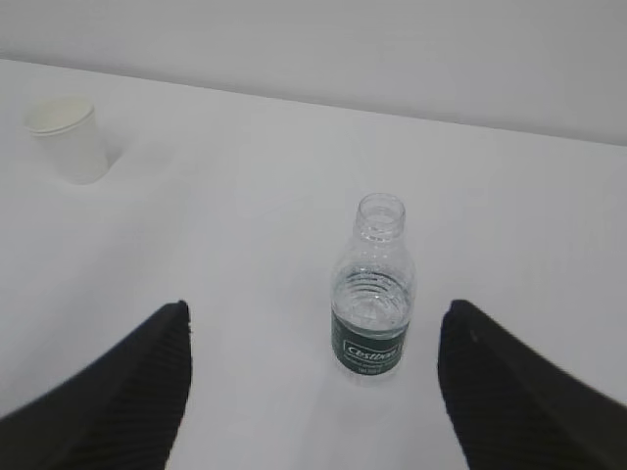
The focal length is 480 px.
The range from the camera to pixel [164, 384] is 9.7 centimetres.
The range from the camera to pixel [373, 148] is 60.4 centimetres.
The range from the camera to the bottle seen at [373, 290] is 31.7 centimetres.
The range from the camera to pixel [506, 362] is 8.6 centimetres.
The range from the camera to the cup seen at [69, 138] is 52.2 centimetres.
